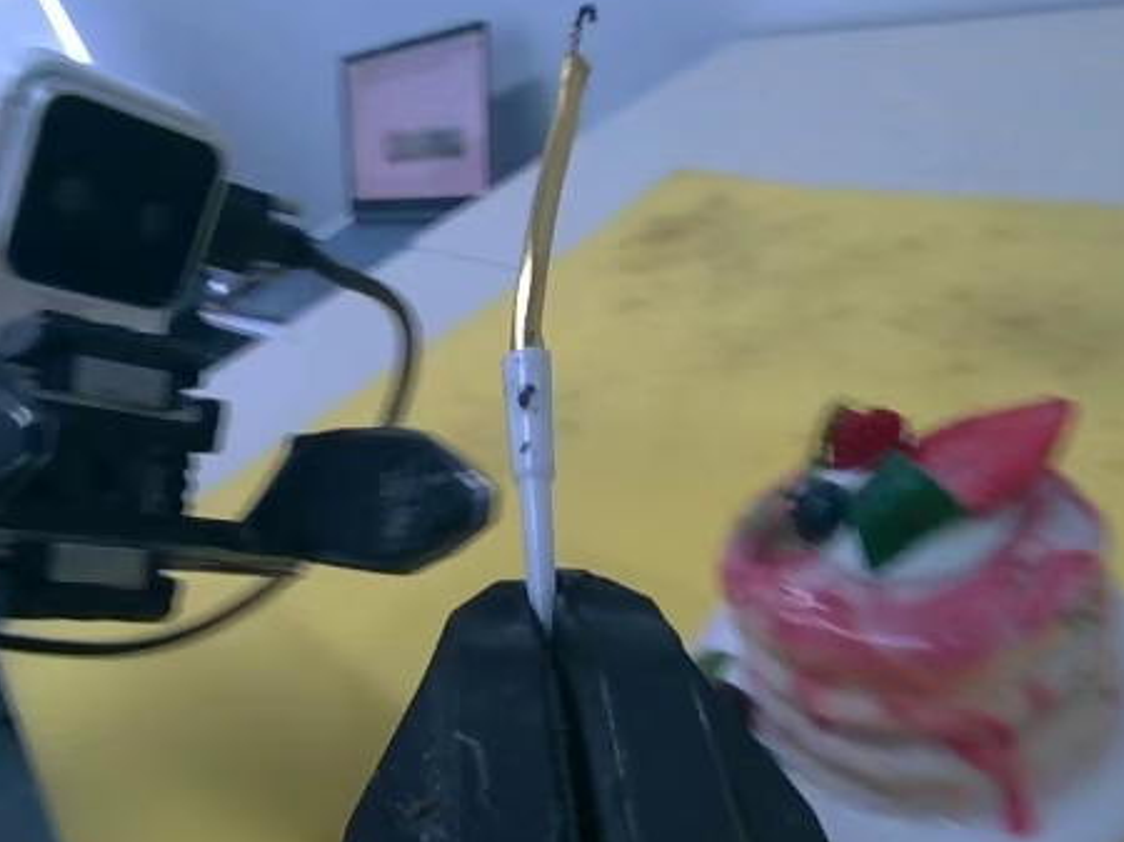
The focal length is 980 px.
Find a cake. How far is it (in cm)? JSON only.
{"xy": [922, 595], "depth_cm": 20.5}
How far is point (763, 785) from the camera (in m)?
0.066
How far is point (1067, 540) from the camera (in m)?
0.204
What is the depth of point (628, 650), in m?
0.077
